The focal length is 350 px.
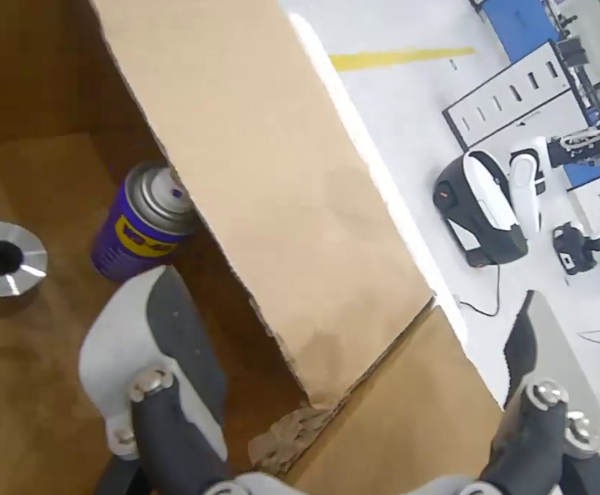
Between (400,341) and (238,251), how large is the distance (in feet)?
0.360

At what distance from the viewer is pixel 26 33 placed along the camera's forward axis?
0.190m

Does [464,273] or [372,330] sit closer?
[372,330]

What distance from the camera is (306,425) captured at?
0.479ft

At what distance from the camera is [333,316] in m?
0.175

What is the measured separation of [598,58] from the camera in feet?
13.920

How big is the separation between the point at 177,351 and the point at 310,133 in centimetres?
15.9

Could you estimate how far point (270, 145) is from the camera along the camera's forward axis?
0.193m

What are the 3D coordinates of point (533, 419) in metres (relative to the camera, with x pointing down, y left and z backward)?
(0.039, -0.052, -0.069)

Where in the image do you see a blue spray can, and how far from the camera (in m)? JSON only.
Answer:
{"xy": [147, 223], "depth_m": 0.192}

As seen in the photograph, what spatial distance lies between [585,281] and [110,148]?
4.691 metres

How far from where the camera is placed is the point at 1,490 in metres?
0.178

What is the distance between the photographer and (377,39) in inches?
91.05

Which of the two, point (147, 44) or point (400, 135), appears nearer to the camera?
point (147, 44)

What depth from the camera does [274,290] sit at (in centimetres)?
16.1

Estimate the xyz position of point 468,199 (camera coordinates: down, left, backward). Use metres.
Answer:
(-0.266, -0.910, -1.804)

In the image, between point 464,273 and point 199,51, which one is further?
point 464,273

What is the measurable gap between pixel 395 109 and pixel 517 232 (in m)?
1.026
